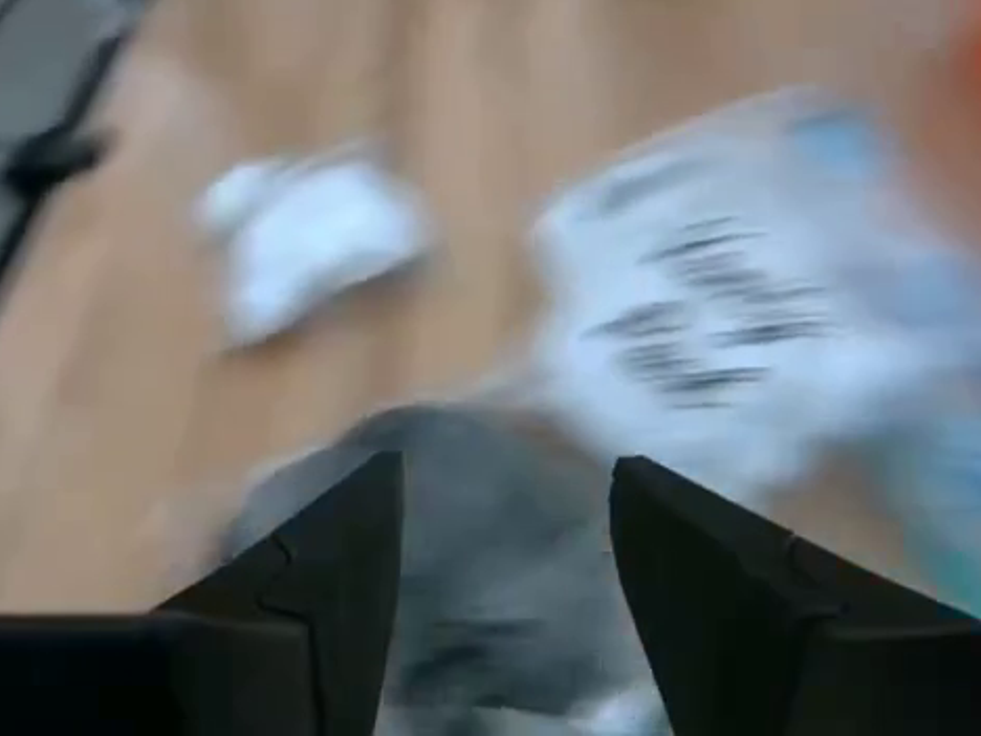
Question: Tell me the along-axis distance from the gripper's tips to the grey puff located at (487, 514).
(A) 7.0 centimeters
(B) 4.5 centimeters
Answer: (A) 7.0 centimeters

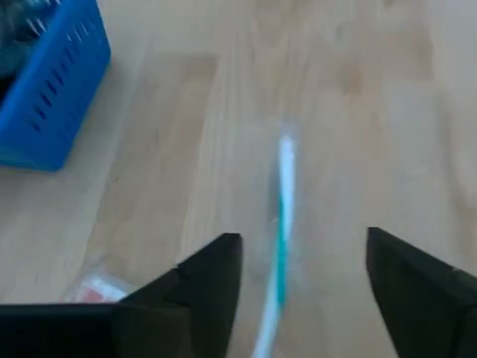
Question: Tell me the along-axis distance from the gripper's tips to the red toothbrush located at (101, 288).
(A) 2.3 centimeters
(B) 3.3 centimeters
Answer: (B) 3.3 centimeters

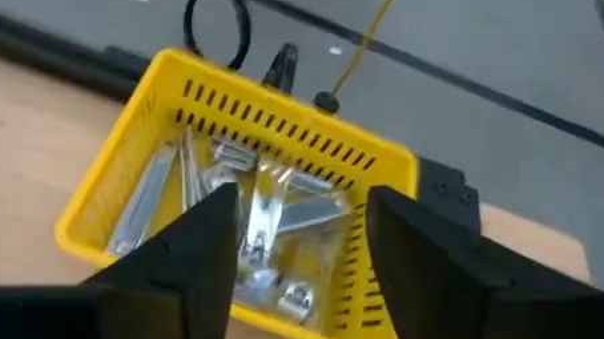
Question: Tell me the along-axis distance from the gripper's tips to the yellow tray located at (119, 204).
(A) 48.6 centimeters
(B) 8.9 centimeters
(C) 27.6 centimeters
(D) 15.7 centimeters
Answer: (B) 8.9 centimeters

